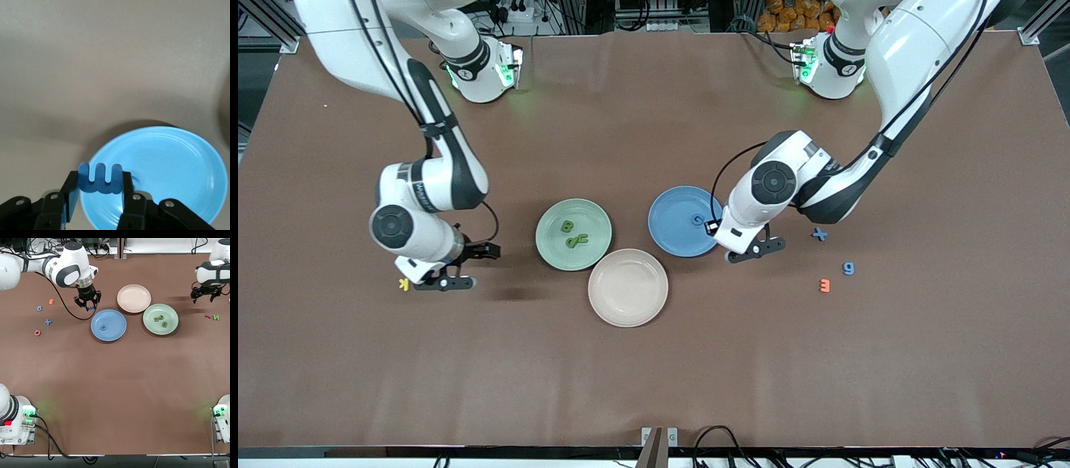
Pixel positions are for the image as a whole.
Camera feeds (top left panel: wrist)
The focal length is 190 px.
Of the surface at (x=55, y=58) and the blue letter at (x=100, y=178), the camera is closer to the blue letter at (x=100, y=178).
The range from the camera to the surface at (x=168, y=15) is 211mm.
In camera coordinates, the surface at (x=52, y=85) has a depth of 230mm.
From where the picture was taken, the surface at (x=121, y=37) is about 216mm away.
The image puts the surface at (x=210, y=27) at a depth of 216mm.
The segment joining the blue letter at (x=100, y=178) and the surface at (x=52, y=85) has a length of 137mm.
